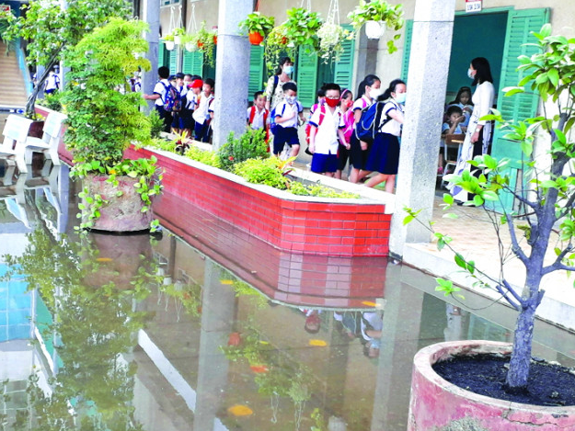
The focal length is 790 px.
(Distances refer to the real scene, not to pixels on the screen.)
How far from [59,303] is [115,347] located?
1.13 meters

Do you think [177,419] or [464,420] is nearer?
[464,420]

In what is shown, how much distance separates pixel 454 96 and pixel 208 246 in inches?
276

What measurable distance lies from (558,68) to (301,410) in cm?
242

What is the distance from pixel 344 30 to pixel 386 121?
1337 mm

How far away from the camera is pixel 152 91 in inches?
608

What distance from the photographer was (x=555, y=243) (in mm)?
8503

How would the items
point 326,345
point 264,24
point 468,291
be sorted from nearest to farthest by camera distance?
point 326,345 → point 468,291 → point 264,24

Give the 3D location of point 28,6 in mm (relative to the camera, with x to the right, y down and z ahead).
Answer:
(-6081, -4895, 18541)

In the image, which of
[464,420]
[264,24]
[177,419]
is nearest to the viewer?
[464,420]

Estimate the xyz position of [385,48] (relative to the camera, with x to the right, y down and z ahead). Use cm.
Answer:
(155, -263, 1249)

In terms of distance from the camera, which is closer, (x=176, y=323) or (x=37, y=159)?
(x=176, y=323)

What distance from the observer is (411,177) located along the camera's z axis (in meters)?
7.96

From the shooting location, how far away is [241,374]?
4.94 meters

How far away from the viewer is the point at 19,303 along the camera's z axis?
6148 millimetres

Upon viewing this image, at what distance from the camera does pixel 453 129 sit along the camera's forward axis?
1201 centimetres

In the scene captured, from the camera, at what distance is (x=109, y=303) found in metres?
6.25

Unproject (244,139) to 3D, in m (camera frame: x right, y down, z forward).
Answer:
(-0.55, -0.97, 10.04)

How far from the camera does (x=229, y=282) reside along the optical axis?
23.4ft

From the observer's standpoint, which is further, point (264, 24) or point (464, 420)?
point (264, 24)

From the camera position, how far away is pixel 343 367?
5.21 m

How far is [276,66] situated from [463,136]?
3.91 m

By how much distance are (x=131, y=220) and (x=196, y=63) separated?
11362 millimetres
